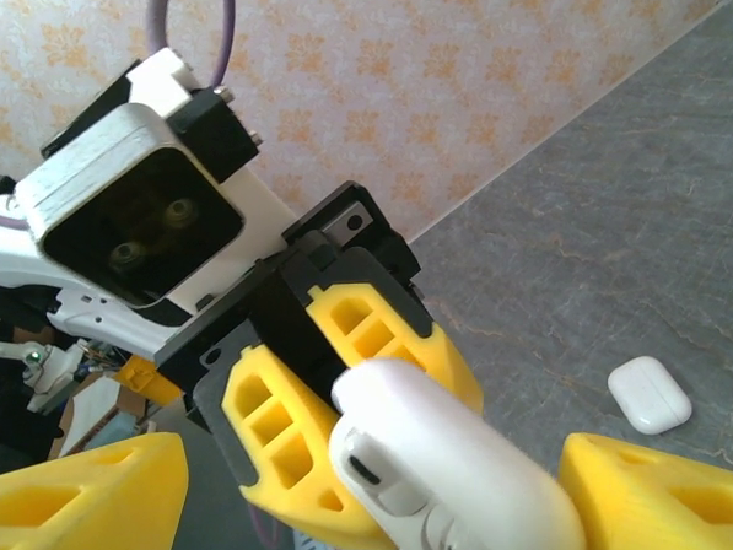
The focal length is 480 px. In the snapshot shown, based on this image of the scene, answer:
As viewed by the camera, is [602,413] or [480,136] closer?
[602,413]

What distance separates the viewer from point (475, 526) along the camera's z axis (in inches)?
3.14

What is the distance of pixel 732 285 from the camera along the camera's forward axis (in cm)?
39.4

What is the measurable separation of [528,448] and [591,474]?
36.9 centimetres

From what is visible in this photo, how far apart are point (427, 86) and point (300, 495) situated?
2.160 feet

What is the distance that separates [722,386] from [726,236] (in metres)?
0.147

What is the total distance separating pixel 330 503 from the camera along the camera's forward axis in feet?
0.381

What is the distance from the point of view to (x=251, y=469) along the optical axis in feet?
0.408

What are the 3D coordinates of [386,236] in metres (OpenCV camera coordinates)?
(0.007, -0.015, 0.183)

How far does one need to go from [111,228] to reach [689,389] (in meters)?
0.411

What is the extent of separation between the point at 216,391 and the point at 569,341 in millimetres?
396

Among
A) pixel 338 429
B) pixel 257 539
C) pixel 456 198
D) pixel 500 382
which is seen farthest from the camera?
pixel 456 198

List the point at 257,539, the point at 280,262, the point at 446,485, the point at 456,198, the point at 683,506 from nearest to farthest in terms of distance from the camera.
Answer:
the point at 683,506 < the point at 446,485 < the point at 280,262 < the point at 257,539 < the point at 456,198

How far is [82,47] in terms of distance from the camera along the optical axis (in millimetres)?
532

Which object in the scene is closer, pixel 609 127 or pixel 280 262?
pixel 280 262

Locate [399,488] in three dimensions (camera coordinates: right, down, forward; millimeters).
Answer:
(7, 45, 101)

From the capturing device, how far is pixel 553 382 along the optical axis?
0.440 metres

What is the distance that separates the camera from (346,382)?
0.101 meters

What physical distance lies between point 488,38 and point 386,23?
148 millimetres

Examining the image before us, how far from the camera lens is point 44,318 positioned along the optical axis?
439 mm

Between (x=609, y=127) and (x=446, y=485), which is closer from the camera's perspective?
(x=446, y=485)

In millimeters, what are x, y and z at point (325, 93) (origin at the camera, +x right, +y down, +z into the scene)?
(-56, -249, 658)

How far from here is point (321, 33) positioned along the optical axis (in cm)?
61.6
